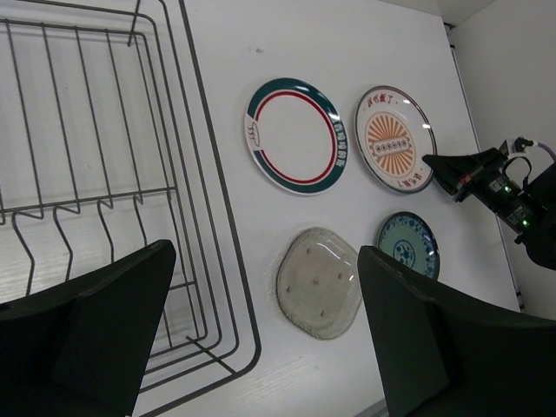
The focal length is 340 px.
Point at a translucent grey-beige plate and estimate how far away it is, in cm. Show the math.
Location: (317, 280)
Edge pixels: (300, 326), (342, 241)
Apparent span = √((342 − 300)² + (326 − 241)²) = 95 px
True span ≈ 14.2 cm
Distance = focal length × true span / apparent span = 340 × 14.2 / 95 = 50.8 cm
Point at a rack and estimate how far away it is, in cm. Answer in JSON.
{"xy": [110, 169], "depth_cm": 37.6}
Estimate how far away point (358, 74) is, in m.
0.608
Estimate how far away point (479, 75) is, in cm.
81.0
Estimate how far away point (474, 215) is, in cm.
70.9
